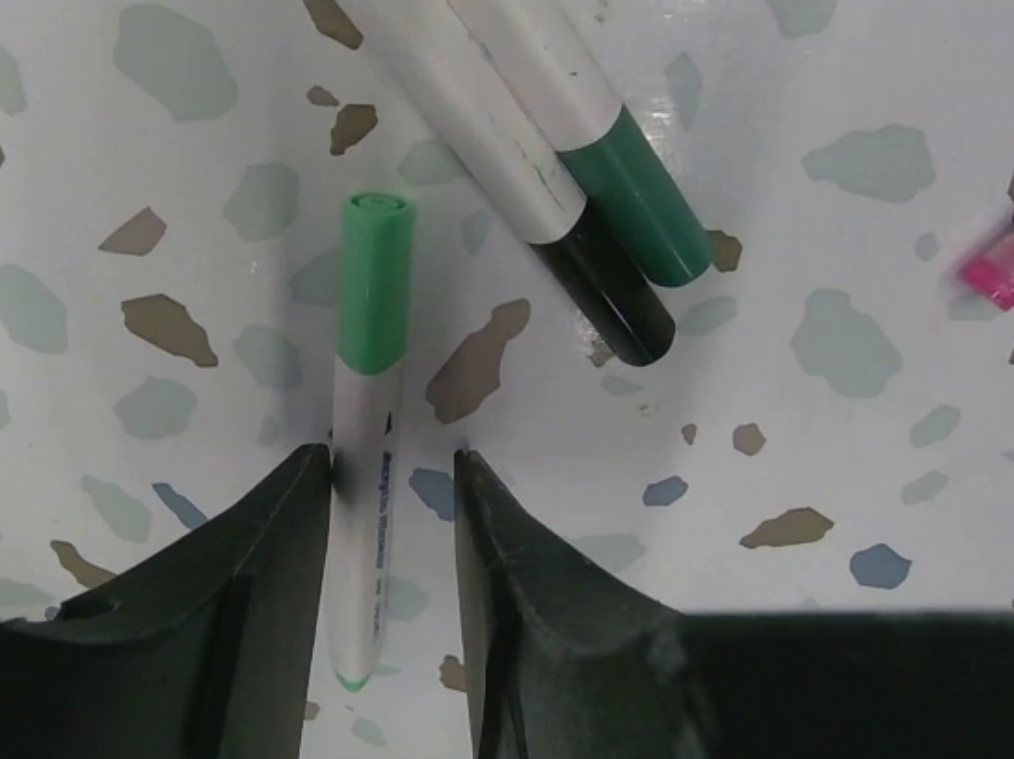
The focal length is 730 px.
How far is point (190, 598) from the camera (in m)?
0.074
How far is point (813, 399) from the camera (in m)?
0.144
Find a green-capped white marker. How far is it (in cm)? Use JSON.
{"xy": [378, 222], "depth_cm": 11.7}
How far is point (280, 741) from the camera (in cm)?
9.5
